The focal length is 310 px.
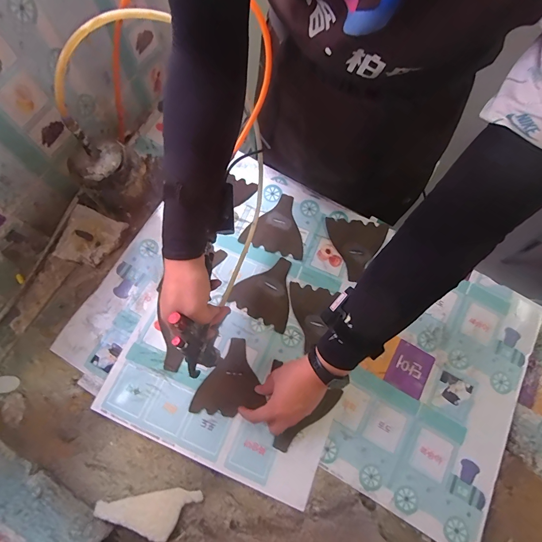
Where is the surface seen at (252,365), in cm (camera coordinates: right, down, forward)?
(-3.3, 16.6, 55.3)

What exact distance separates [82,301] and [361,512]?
1.909 ft

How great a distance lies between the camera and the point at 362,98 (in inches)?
15.40

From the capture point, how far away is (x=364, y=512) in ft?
1.557

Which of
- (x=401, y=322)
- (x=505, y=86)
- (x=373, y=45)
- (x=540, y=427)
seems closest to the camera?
(x=505, y=86)

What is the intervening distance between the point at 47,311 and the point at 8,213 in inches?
6.93

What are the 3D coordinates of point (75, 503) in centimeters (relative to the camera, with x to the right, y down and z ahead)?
(-30.2, 35.9, 48.4)

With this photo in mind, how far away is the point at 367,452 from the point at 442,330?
0.864 feet

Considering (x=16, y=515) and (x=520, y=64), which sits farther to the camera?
(x=16, y=515)

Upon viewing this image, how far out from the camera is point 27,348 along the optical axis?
54.9cm

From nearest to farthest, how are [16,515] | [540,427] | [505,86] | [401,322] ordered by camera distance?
[505,86] → [401,322] → [16,515] → [540,427]

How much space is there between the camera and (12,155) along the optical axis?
0.482 meters

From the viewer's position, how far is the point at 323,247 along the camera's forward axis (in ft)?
2.042

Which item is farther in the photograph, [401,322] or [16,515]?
[16,515]

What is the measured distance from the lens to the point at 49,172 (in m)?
0.550

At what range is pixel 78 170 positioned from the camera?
51.9cm

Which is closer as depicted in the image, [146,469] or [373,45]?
[373,45]

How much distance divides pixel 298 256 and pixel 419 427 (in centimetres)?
37.0

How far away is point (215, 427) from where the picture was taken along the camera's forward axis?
51.6 cm

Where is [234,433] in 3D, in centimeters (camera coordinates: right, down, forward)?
(-6.0, 26.8, 51.7)

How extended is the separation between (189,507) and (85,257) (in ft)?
1.526

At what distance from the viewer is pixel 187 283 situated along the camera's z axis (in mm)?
371

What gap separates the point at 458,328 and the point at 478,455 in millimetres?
217
